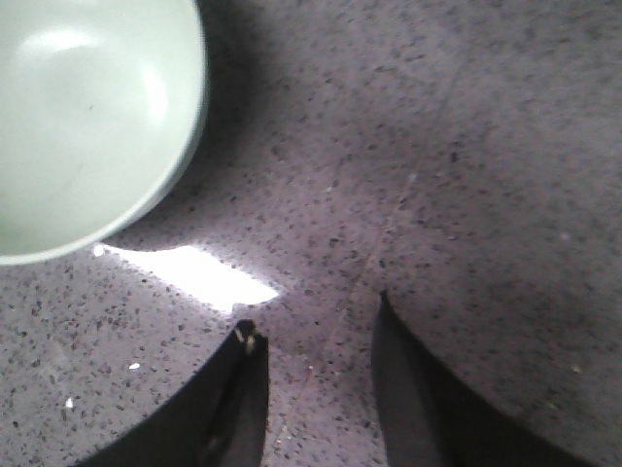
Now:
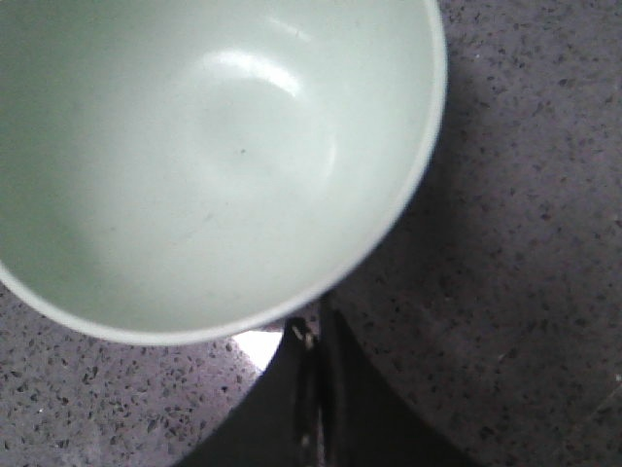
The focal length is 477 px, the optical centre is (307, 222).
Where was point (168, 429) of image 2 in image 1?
[112, 323]
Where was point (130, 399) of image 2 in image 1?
[75, 313]
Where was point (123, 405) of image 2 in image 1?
[71, 319]
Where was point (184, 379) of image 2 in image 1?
[110, 285]
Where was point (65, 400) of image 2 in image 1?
[24, 333]
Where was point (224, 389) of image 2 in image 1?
[144, 281]
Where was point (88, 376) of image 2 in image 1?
[35, 309]
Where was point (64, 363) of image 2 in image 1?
[12, 307]
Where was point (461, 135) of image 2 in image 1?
[254, 37]
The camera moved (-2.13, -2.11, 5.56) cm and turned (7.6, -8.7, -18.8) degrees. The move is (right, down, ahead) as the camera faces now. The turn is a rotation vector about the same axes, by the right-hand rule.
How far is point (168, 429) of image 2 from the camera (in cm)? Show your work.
Match in image 1: (112, 323)
Lens distortion: small
Without the rotation = (112, 323) rotated by (-7.6, 8.7, 18.8) degrees = (156, 327)
Disparity in y = 327 - 429 = -102 px
Pixels from centre = 327 - 222 = 105 px
Depth = (focal length · move down - pixels from centre · move ahead) / disparity = (477 · (-2.11) - 105 · 5.56) / (-102) = (-1006.47 - 583.8) / (-102) = -1590.27 / (-102) = 15.6 cm
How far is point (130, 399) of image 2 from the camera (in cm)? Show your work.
Match in image 1: (75, 313)
Lens distortion: small
Without the rotation = (75, 313) rotated by (-7.6, 8.7, 18.8) degrees = (128, 305)
Disparity in y = 305 - 399 = -94 px
Pixels from centre = 305 - 222 = 83 px
Depth = (focal length · move down - pixels from centre · move ahead) / disparity = (477 · (-2.11) - 83 · 5.56) / (-94) = (-1006.47 - 461.48) / (-94) = -1467.95 / (-94) = 15.6 cm
